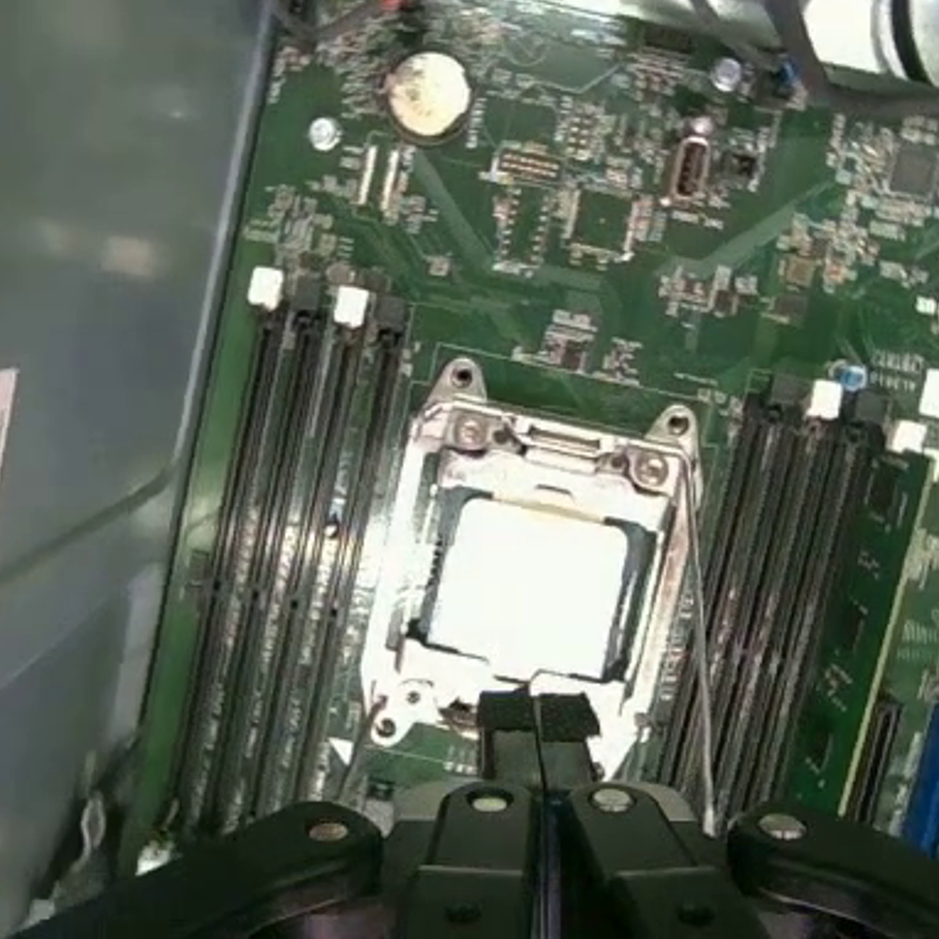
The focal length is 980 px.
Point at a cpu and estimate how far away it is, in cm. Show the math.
Location: (529, 583)
Edge pixels: (441, 574), (618, 614)
Size in pixels = √((618 − 441)² + (614 − 574)²) = 181 px
Physical size ≈ 4.7 cm
Distance = focal length × physical size / size in pixels = 980 × 4.7 / 181 = 25.4 cm
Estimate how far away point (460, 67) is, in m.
0.240
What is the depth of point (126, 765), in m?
0.257
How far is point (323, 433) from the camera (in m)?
0.250
